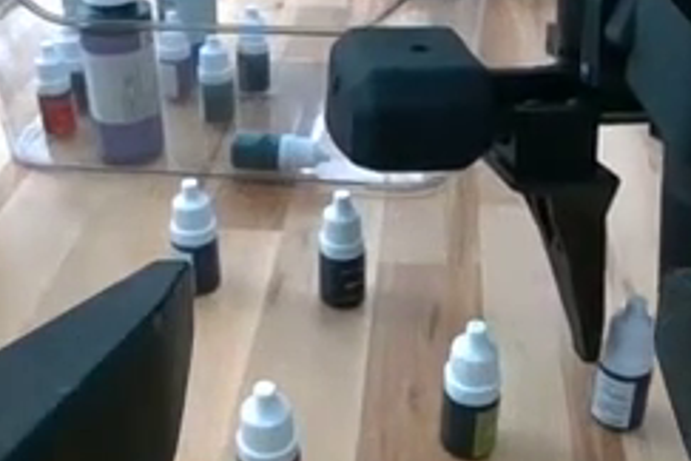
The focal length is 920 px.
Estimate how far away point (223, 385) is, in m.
0.327
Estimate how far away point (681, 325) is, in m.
0.100
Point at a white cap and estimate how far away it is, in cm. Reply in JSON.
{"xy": [470, 377], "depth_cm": 28.6}
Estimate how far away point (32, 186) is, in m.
0.446
